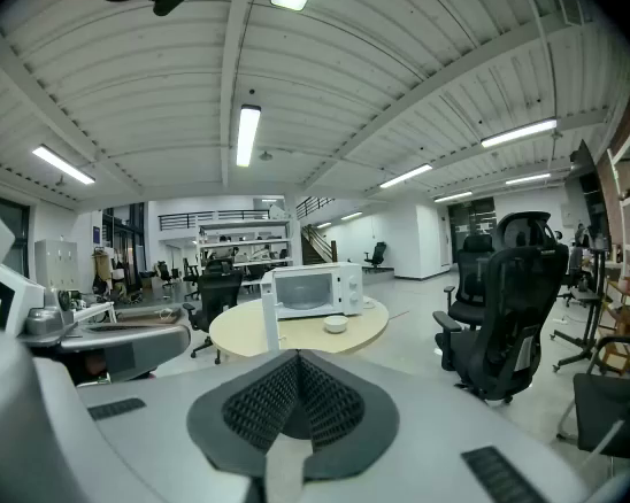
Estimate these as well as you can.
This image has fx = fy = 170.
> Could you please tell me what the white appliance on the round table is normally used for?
Heating food
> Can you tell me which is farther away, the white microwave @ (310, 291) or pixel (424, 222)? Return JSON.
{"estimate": "pixel (424, 222)"}
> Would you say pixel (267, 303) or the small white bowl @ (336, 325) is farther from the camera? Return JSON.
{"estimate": "small white bowl @ (336, 325)"}
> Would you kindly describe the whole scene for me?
The photo shows a spacious, white-walled room with a ribbed ceiling and long strip lights. A round, light-coloured table stands near the middle holding a white appliance and a small white dish, with black office chairs on both sides. Grey equipment and a dark mesh gripper fill the foreground, while shelves, railings and stairs can be seen further back.
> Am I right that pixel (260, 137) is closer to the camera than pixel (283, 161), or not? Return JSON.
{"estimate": true}
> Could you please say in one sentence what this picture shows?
It is a wide-angle view, past a dark gripper, of a large indoor workspace with a white microwave on a round table and several office chairs around.
